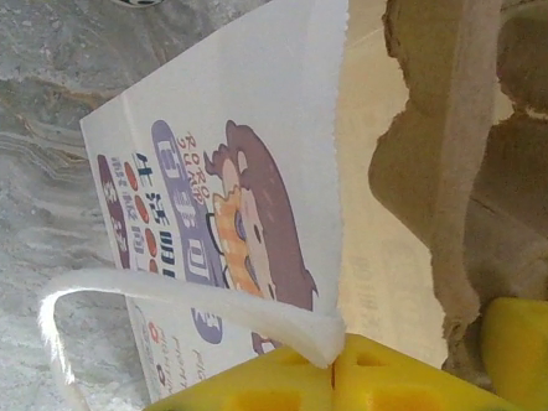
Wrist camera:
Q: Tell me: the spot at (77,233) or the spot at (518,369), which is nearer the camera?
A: the spot at (518,369)
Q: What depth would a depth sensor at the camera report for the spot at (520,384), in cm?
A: 10.1 cm
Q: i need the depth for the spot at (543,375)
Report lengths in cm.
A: 9.4 cm
